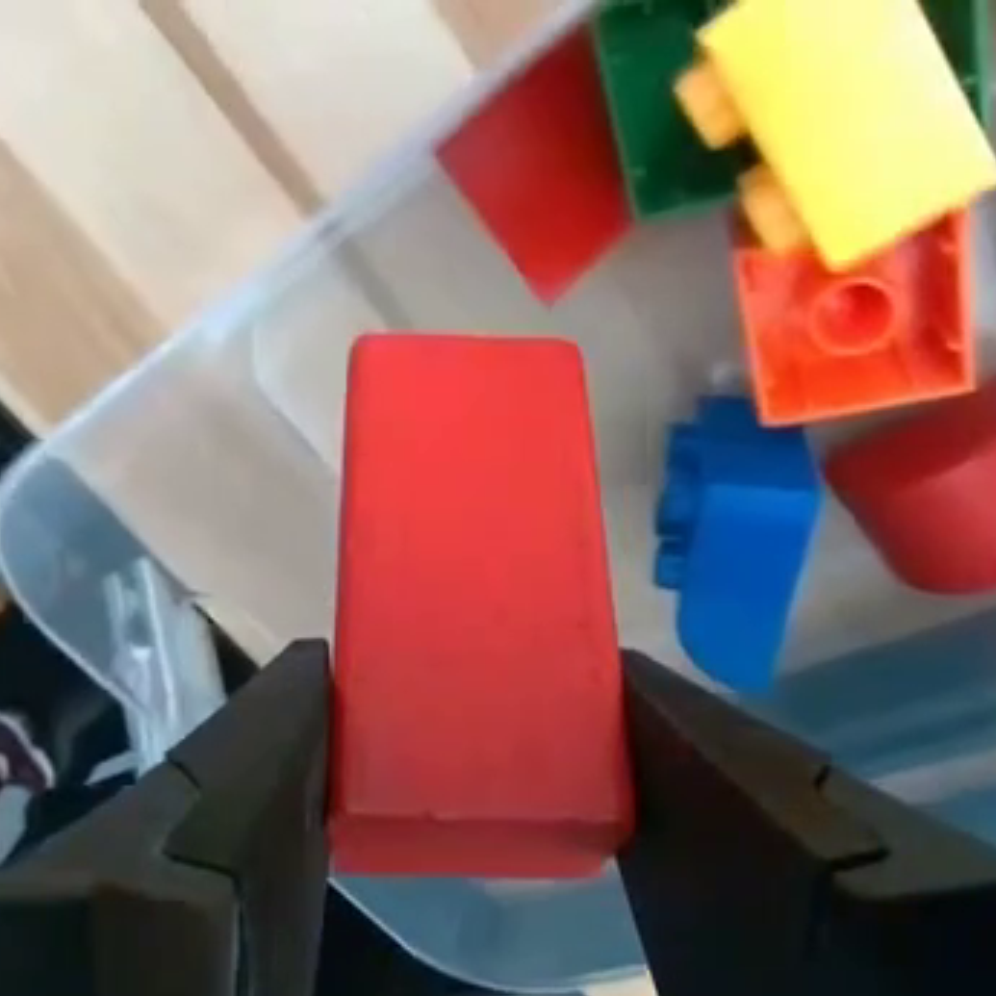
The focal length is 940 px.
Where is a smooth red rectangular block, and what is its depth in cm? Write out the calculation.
Position in the image: (474, 590)
Opposite edges: (480, 336), (480, 876)
Size in the image = 876 - 336 = 540 px
True size ≈ 6.1 cm
Distance from the camera = focal length · true size / size in the image = 940 · 6.1 / 540 = 10.6 cm
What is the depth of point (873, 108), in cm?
10.2
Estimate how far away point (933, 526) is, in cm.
16.7
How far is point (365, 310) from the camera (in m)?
0.20
